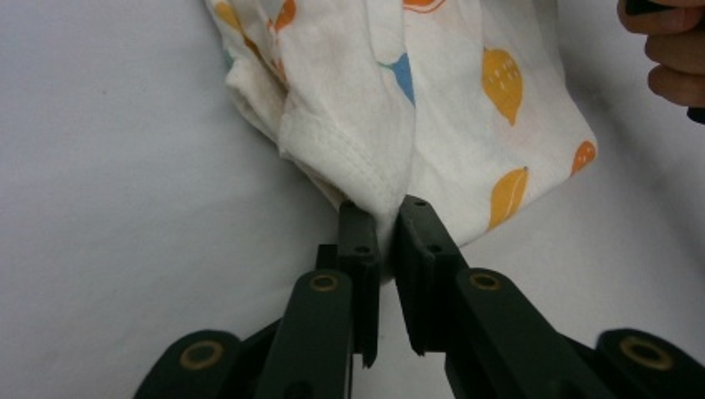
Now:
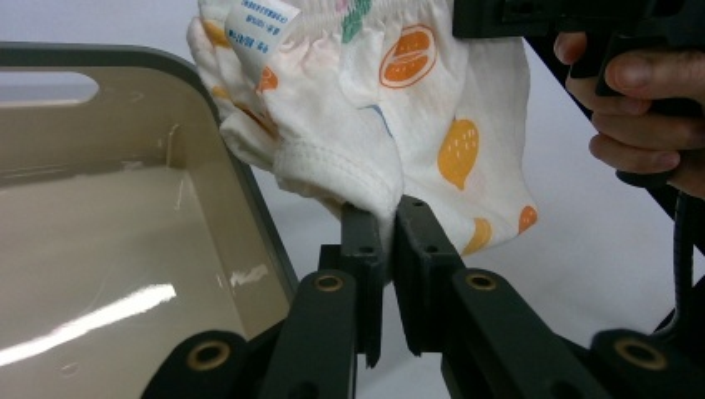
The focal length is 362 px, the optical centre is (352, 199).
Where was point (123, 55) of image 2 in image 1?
out of view
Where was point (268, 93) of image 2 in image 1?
moved
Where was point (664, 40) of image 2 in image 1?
out of view
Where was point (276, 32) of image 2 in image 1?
out of view
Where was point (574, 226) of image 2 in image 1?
[656, 167]
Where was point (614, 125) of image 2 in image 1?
moved
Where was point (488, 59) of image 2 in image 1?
out of view
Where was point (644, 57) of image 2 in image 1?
out of view
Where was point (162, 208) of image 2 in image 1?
out of view
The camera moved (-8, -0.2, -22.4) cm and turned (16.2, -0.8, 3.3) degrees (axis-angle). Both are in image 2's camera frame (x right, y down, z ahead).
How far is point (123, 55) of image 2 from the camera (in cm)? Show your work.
In image 1: out of view, so can't triangulate
Depth by eye ≈ 19.0 cm
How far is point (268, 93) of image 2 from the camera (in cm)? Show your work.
In image 1: it moved, so can't triangulate
Depth by eye ≈ 8.9 cm
